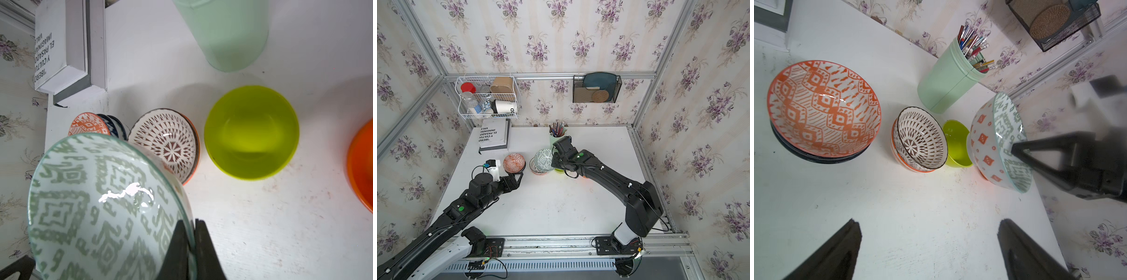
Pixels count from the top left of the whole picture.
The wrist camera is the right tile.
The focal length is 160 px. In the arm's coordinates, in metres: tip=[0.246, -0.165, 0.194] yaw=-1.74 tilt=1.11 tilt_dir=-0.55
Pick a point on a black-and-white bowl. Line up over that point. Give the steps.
Black-and-white bowl: at (918, 139)
Going straight down, the gripper lands at: (852, 230)
Offset right in the picture ≈ 0.085 m
Offset up in the picture ≈ 0.156 m
Picture right, in the arm's axes = (cos(yaw), sin(yaw)) = (cos(-1.74), sin(-1.74)) = (-0.168, -0.986)
Picture up, in the arm's axes = (-sin(yaw), cos(yaw)) = (0.986, -0.168)
Move = offset right × picture right + offset up × picture up = 0.085 × (-0.168, -0.986) + 0.156 × (0.986, -0.168) = (0.140, -0.110) m
Goal = tip + move = (0.246, -0.165) + (0.140, -0.110) = (0.386, -0.275) m
Length of the move = √(0.140² + (-0.110)²) = 0.178 m
Lined up already (within 0.02 m)? 0.178 ≥ 0.02, so no
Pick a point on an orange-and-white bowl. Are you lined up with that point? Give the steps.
Orange-and-white bowl: at (823, 109)
Going straight down, the gripper lands at: (852, 230)
Offset right in the picture ≈ -0.081 m
Offset up in the picture ≈ 0.142 m
Picture right, in the arm's axes = (cos(yaw), sin(yaw)) = (cos(-1.74), sin(-1.74)) = (-0.168, -0.986)
Picture up, in the arm's axes = (-sin(yaw), cos(yaw)) = (0.986, -0.168)
Move = offset right × picture right + offset up × picture up = -0.081 × (-0.168, -0.986) + 0.142 × (0.986, -0.168) = (0.154, 0.056) m
Goal = tip + move = (0.246, -0.165) + (0.154, 0.056) = (0.400, -0.109) m
Length of the move = √(0.154² + 0.056²) = 0.164 m
Lined up (within 0.02 m)? 0.164 ≥ 0.02, so no
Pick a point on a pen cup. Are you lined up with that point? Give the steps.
Pen cup: at (949, 80)
Going straight down, the gripper lands at: (852, 230)
Offset right in the picture ≈ 0.116 m
Offset up in the picture ≈ 0.276 m
Picture right, in the arm's axes = (cos(yaw), sin(yaw)) = (cos(-1.74), sin(-1.74)) = (-0.168, -0.986)
Picture up, in the arm's axes = (-sin(yaw), cos(yaw)) = (0.986, -0.168)
Move = offset right × picture right + offset up × picture up = 0.116 × (-0.168, -0.986) + 0.276 × (0.986, -0.168) = (0.253, -0.161) m
Goal = tip + move = (0.246, -0.165) + (0.253, -0.161) = (0.499, -0.326) m
Length of the move = √(0.253² + (-0.161)²) = 0.300 m
Lined up (within 0.02 m)? 0.300 ≥ 0.02, so no
